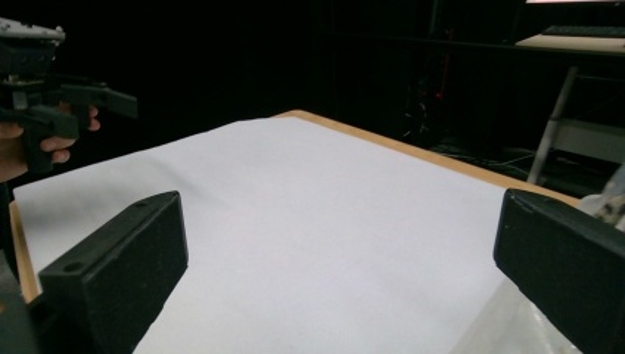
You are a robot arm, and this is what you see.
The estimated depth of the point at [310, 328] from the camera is 10.5 in.
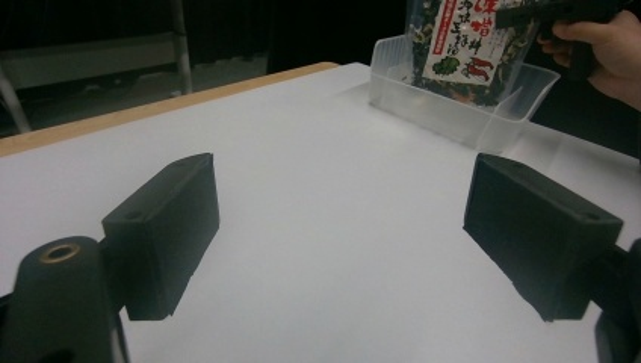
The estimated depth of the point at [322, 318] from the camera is 8.4 in.
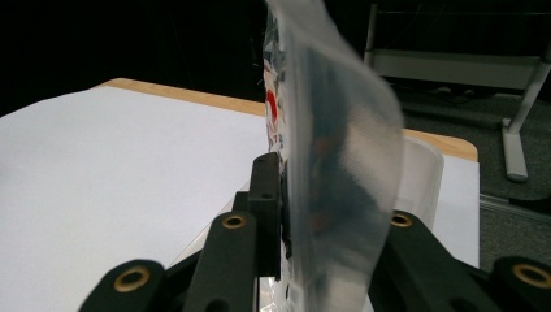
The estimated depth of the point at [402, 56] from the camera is 59.4 in.
